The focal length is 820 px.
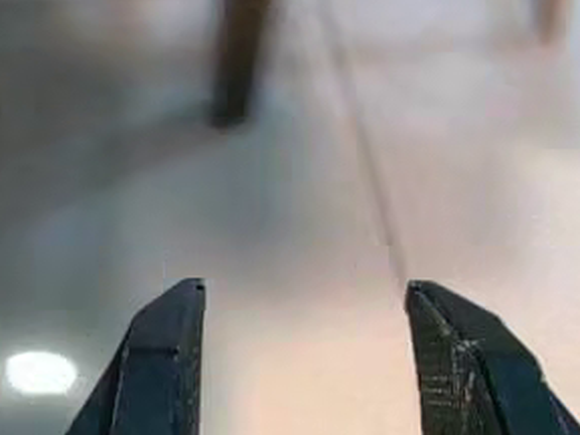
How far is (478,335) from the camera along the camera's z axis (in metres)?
0.090

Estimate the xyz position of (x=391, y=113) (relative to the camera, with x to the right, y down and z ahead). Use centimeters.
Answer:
(10.3, -10.7, 84.1)

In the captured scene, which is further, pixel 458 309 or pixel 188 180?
pixel 188 180

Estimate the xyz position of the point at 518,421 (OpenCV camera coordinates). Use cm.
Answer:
(2.2, 1.9, 8.0)

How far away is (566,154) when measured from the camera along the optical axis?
84.2 centimetres

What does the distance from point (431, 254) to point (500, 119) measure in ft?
0.527

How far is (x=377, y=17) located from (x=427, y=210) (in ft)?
0.717

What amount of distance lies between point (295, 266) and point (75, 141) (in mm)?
253

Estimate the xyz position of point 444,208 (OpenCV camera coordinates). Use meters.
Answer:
(0.150, -0.010, 0.816)

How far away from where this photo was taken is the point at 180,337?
0.295ft

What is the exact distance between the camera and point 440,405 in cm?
9.5

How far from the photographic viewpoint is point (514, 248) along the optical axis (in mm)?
815

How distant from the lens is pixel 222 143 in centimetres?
82.0

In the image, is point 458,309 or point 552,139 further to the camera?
point 552,139

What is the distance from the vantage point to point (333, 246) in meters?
0.803

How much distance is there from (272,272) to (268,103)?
6.89 inches

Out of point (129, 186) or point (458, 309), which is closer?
point (458, 309)

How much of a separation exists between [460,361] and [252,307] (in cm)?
69.8

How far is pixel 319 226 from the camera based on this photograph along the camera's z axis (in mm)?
807

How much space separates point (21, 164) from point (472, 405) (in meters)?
0.766

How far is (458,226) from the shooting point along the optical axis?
814mm
